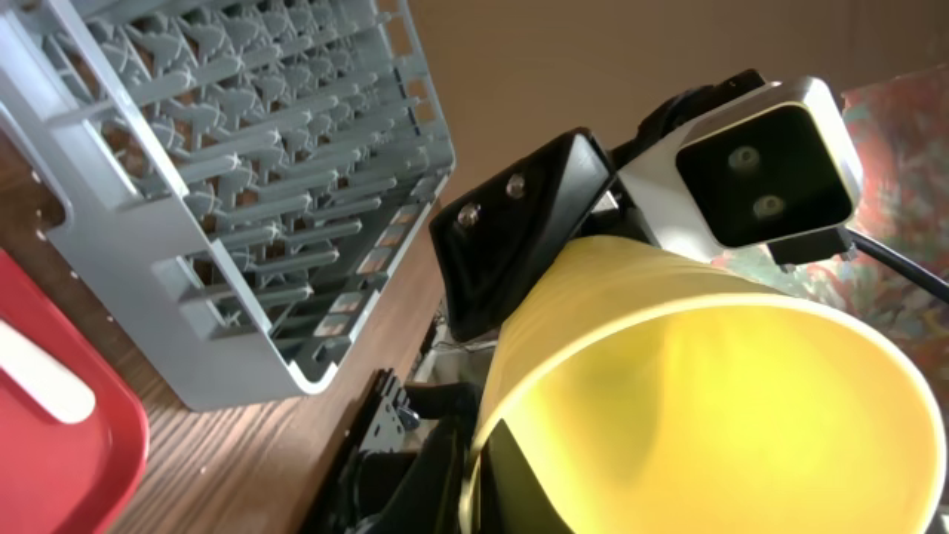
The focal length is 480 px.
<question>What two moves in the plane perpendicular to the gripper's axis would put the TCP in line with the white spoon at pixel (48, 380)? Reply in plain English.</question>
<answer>In the gripper's own frame, pointing the fingers straight at the white spoon at pixel (48, 380) calls for a shift of 23.4cm to the left and 9.8cm down.</answer>
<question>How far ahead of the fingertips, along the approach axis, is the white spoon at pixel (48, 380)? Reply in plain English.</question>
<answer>For the fingertips to be even with the white spoon at pixel (48, 380), the arm must advance 13.6cm.</answer>
